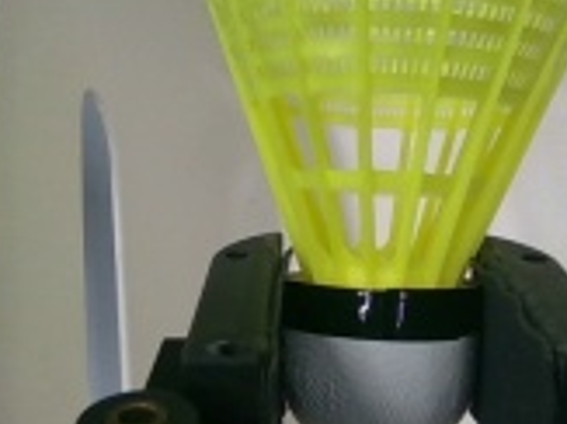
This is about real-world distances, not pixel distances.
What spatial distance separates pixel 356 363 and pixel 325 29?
0.038 metres

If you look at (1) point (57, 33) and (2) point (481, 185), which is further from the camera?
(1) point (57, 33)

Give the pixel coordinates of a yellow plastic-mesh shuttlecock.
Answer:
(398,46)

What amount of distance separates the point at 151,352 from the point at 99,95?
0.212 feet

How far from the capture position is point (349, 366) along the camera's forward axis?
0.289 feet

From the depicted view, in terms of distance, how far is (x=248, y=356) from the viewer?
0.073m

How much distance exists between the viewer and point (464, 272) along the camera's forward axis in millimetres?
93

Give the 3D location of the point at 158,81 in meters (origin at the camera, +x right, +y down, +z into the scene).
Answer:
(-0.036, -0.037, 0.218)

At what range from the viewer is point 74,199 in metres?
0.158

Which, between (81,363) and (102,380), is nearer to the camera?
(81,363)

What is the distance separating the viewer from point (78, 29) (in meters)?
0.179

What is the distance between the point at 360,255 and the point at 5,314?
0.063 meters

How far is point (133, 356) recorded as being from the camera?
178mm

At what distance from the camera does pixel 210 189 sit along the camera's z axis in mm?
252

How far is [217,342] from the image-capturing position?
7.7cm

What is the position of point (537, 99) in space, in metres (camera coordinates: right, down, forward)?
(0.028, -0.013, 0.084)

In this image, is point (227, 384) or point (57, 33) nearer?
point (227, 384)

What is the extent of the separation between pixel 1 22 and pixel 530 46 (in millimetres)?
103
